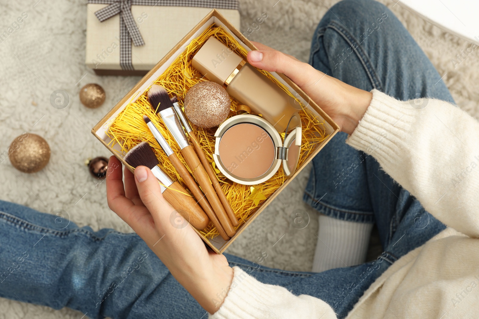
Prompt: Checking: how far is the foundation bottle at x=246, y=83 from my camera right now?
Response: about 48.4 cm

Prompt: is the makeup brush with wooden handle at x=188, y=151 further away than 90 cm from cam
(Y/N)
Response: N

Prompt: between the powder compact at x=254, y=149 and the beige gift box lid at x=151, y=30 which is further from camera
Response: the beige gift box lid

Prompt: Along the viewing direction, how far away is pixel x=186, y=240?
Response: about 43.0 cm

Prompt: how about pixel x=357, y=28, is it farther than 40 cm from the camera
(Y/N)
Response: Y

